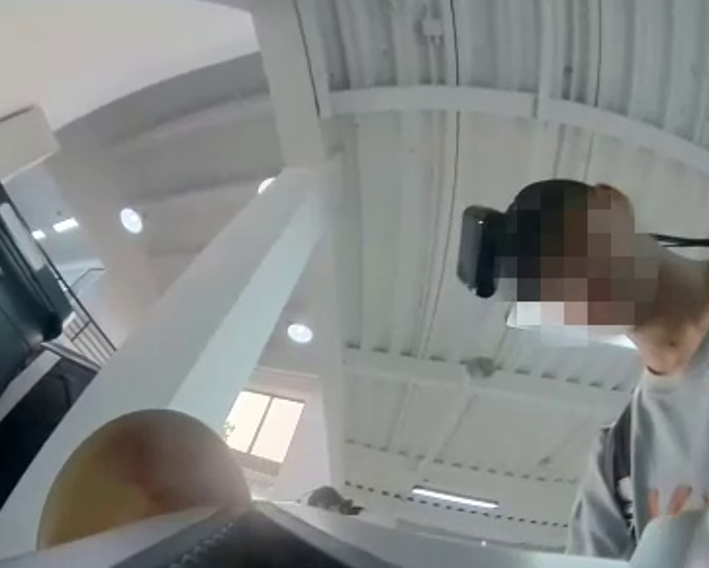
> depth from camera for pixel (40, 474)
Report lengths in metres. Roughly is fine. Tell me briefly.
The depth of pixel (40, 474) is 0.24 metres.
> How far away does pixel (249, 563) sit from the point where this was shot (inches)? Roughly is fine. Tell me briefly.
The z-distance from the camera to pixel (249, 563) is 3 inches.
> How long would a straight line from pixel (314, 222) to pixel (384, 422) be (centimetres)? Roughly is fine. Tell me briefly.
The direct distance between pixel (314, 222) and pixel (384, 422) works out to 265 centimetres.
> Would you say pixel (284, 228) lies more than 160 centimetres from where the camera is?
Nope.
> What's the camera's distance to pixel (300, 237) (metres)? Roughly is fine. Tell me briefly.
The distance between the lens and pixel (300, 237) is 1.07 metres.
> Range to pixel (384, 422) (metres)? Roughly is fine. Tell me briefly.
From the lens, pixel (384, 422) is about 3.16 metres away.
